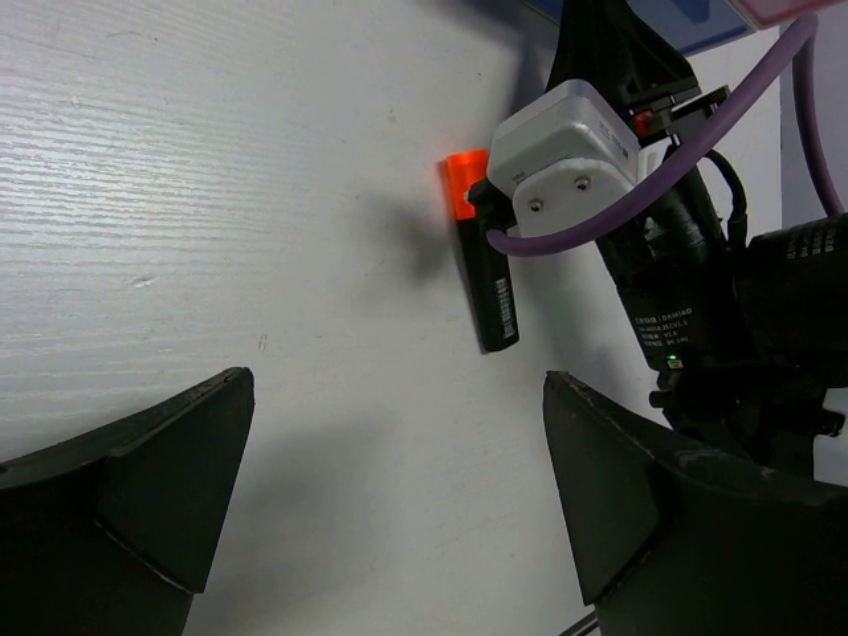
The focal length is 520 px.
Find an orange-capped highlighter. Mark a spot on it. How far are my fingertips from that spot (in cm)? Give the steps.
Where the fingertips would meet: pixel (395, 381), depth ≈ 14.9 cm
Orange-capped highlighter: pixel (478, 202), depth ≈ 20.4 cm
Forward = object depth - fingertip depth = 20.4 - 14.9 = 5.5 cm
Right of the fingertips ≈ 3.1 cm
Down from the fingertips ≈ -6.4 cm
Straight-line distance = √(forward² + right² + down²) = √(5.5² + 3.1² + (-6.4)²) = 9.0 cm
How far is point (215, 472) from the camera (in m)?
0.12
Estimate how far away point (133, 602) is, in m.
0.09
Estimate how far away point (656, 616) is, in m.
0.08
